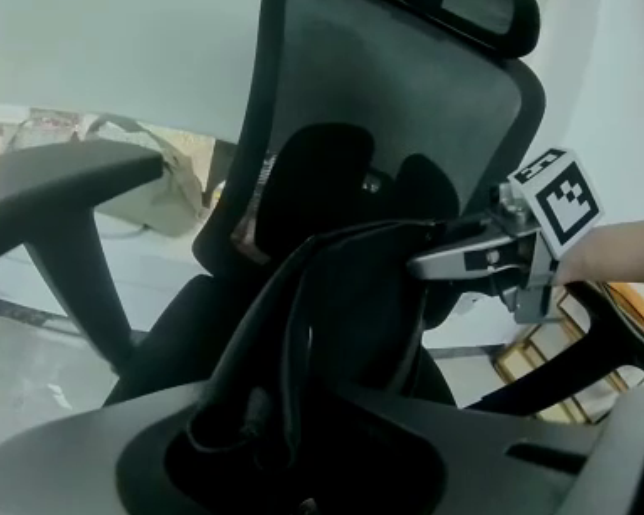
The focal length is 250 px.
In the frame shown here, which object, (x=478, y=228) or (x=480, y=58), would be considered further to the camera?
(x=480, y=58)

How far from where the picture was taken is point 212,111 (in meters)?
0.527

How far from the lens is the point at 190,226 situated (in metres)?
0.579

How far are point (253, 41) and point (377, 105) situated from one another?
362 mm

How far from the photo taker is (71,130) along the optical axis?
0.403m

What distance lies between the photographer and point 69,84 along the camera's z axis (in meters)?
0.366

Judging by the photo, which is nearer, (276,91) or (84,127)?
(276,91)

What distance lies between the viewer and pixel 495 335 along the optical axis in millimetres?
1316

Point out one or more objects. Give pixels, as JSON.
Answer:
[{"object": "mesh backrest", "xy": [401, 106]}]

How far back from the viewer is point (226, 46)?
460mm

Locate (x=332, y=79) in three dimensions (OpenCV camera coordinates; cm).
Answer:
(2.5, -28.3, 36.1)

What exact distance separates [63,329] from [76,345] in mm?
85

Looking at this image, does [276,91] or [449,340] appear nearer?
[276,91]

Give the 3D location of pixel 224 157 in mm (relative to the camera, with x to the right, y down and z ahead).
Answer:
(-256, -272, 621)

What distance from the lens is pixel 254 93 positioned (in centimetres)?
31.5

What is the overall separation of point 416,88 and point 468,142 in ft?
0.459

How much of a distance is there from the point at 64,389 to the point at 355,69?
122.7 cm

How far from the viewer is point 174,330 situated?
11.86 inches
